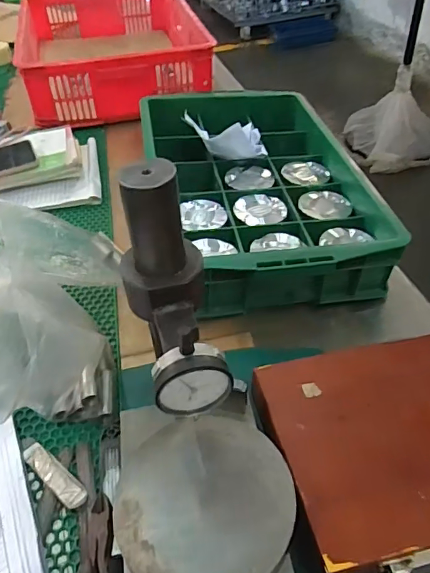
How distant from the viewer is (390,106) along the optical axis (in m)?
2.15

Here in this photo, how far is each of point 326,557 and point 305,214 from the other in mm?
468

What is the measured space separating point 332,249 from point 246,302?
128 millimetres

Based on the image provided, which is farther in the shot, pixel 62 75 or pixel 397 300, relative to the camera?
pixel 62 75

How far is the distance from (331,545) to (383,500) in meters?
0.07

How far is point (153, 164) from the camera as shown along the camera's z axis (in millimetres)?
327

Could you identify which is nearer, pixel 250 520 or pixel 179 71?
pixel 250 520

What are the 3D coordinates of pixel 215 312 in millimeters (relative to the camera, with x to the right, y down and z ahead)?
(0, 32, 600)

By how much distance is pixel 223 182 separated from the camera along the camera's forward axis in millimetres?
748

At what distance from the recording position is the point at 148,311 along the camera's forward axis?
37.1cm

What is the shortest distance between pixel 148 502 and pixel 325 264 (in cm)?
32.2

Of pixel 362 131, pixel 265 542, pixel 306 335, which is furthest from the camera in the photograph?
pixel 362 131

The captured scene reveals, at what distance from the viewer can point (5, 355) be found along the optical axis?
16.13 inches

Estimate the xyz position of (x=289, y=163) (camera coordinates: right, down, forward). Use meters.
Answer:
(0.128, -0.213, 0.798)

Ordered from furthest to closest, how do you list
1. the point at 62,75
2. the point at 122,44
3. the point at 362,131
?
1. the point at 362,131
2. the point at 122,44
3. the point at 62,75

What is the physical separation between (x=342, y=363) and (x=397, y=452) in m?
0.10

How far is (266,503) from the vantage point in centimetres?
37.4

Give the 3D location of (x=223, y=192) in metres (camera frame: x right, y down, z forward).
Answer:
(0.014, -0.147, 0.720)

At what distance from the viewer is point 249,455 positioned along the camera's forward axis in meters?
0.41

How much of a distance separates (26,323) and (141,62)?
75.8 cm

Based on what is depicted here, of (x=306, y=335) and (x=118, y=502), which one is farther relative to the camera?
(x=306, y=335)

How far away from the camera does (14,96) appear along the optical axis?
1191mm

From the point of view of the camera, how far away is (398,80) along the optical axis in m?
2.19
